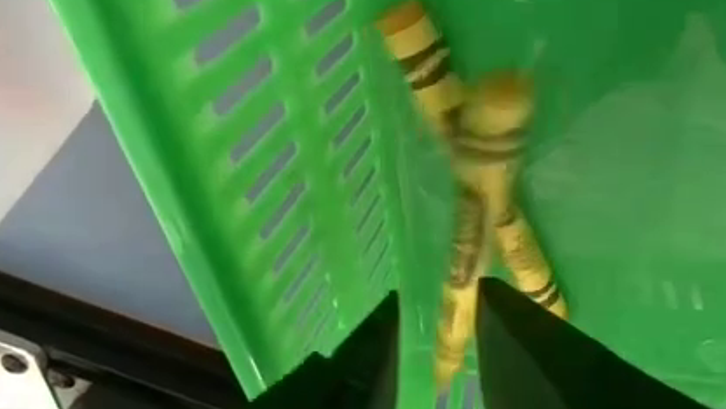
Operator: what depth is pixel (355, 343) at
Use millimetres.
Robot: 78 mm
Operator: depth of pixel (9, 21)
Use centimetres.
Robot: 10.6 cm
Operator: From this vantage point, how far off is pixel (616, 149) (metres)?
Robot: 0.110 m
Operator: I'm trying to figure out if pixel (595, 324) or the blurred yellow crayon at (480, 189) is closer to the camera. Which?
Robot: the blurred yellow crayon at (480, 189)
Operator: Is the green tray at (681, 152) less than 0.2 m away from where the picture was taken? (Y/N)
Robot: Y
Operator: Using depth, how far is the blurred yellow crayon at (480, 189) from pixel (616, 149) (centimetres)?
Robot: 2.7 cm
